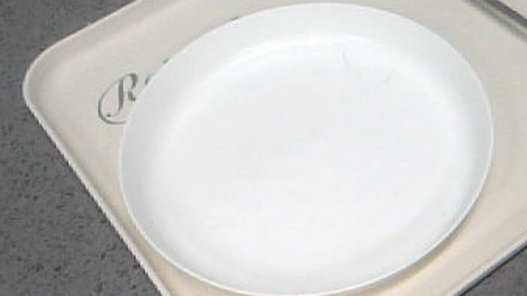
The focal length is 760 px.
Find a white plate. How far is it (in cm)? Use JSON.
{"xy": [306, 151], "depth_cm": 38.9}
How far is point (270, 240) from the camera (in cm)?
36.1
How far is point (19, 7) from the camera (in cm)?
48.2
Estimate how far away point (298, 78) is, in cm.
41.7
